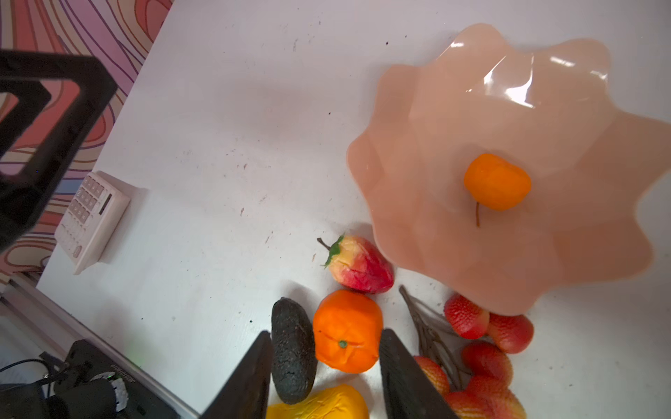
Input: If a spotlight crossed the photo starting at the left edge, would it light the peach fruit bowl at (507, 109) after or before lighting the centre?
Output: After
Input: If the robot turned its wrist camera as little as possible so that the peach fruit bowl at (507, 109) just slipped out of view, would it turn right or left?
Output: Left
